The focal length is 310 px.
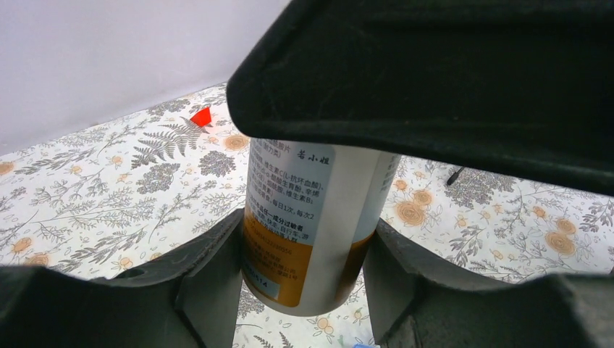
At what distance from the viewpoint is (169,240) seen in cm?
41.3

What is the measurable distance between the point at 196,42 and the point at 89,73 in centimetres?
19.5

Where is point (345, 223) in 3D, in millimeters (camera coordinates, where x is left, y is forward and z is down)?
(-12, 100, 15)

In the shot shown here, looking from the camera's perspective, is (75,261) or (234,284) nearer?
(234,284)

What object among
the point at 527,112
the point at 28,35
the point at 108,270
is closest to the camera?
the point at 527,112

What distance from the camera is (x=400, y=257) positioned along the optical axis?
89 mm

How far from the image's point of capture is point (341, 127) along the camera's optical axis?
0.199 ft

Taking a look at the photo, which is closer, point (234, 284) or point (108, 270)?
point (234, 284)

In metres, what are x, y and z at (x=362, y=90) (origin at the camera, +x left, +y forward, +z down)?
(-0.010, 0.057, -0.016)

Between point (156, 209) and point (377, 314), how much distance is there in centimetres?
41.4

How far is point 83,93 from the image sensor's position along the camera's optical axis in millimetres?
530

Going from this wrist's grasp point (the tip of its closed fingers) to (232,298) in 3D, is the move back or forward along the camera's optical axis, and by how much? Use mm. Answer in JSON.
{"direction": "back", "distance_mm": 35}

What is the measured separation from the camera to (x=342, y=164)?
3.48 inches

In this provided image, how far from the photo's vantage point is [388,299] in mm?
95

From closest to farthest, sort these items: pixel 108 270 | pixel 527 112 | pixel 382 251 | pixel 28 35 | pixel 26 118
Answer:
pixel 527 112
pixel 382 251
pixel 108 270
pixel 28 35
pixel 26 118

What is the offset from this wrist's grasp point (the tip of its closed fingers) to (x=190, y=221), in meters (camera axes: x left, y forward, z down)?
(0.163, 0.286, 0.043)

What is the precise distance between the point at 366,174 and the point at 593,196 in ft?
2.092

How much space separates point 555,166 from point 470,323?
30mm

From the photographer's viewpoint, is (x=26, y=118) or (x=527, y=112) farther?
(x=26, y=118)

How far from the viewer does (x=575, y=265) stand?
1.415 ft

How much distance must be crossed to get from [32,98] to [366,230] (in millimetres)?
609

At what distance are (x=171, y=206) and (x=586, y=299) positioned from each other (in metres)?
0.476

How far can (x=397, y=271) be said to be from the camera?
8.6cm

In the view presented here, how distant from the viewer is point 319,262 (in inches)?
4.20

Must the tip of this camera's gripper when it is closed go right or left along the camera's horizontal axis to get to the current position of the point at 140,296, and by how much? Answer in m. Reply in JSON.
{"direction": "left", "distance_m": 0.026}

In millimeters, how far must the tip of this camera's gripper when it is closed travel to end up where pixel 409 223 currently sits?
349

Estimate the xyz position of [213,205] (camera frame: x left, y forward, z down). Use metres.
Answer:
(0.138, 0.456, 0.041)
